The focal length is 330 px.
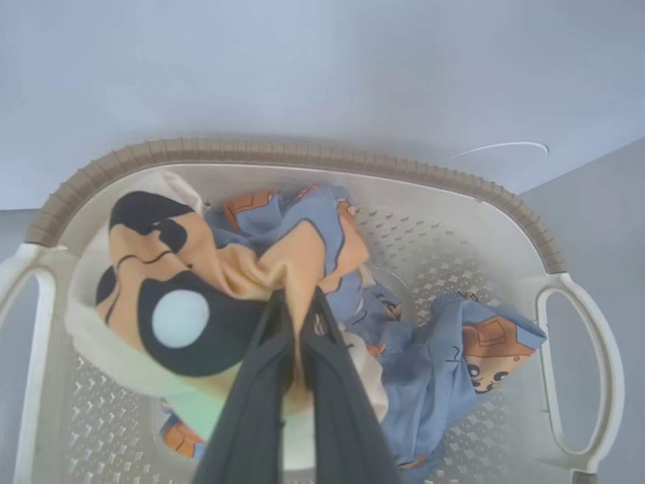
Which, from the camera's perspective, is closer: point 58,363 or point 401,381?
point 58,363

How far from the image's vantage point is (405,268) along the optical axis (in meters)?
0.26

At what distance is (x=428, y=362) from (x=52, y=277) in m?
0.20

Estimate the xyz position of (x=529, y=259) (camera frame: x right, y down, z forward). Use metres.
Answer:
(0.123, 0.010, 0.205)

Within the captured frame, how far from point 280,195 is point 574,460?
217mm

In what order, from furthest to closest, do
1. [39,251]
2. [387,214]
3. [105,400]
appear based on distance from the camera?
[387,214] → [105,400] → [39,251]

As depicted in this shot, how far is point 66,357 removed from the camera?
0.487 feet

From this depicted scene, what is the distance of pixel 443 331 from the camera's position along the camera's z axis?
202 millimetres

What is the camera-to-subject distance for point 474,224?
0.697 feet

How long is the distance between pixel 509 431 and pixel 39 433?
0.836ft

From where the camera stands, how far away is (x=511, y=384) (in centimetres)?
22.0

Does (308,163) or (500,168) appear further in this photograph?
(500,168)

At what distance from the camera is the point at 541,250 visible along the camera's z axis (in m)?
0.20

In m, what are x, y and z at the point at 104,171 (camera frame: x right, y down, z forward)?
(-0.096, -0.031, 0.141)

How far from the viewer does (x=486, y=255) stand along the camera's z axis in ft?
0.72

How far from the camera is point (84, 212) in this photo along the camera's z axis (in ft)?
0.46

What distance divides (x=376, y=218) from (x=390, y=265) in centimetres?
5.7
